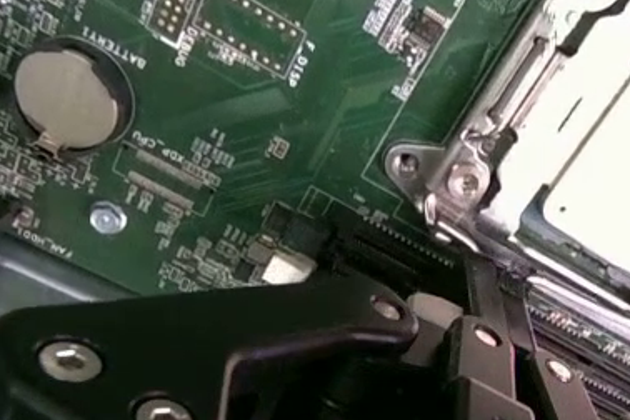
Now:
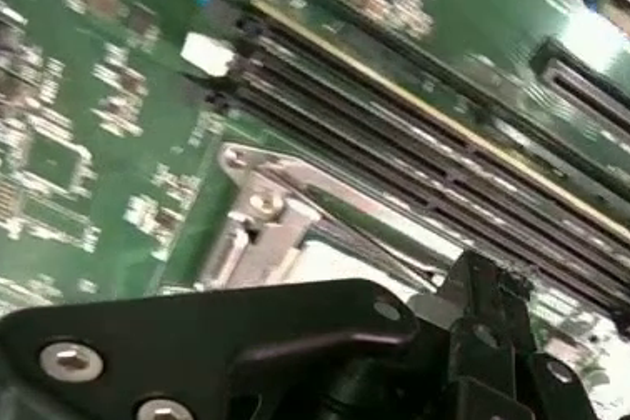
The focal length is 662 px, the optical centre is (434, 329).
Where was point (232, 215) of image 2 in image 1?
[543, 6]
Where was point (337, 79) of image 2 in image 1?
out of view
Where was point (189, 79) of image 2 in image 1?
out of view
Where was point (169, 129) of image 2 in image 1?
out of view
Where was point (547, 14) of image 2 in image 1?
out of view
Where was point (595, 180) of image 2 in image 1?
out of view
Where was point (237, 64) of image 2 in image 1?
out of view
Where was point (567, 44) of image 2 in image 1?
out of view
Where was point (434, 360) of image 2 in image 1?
on the gripper
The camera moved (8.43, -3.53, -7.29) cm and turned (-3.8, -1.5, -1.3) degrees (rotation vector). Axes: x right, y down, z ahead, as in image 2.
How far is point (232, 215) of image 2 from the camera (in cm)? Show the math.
Match in image 1: (543, 6)
Lens distortion: small
Without the rotation = (543, 6) rotated by (3.8, 1.5, 1.3) degrees = (573, -49)
Disparity in x = 573 - 232 = 341 px
Pixels from centre = 573 - 434 = 139 px
Depth = (focal length * move right - pixels from centre * move ahead) / disparity = (662 * 8.43 - 139 * (-7.29)) / 341 = (5580.66 - (-1013.31)) / 341 = 6593.97 / 341 = 19.3 cm
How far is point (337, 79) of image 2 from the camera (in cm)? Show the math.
Match in image 1: out of view, so can't triangulate
Estimated depth: about 17.0 cm
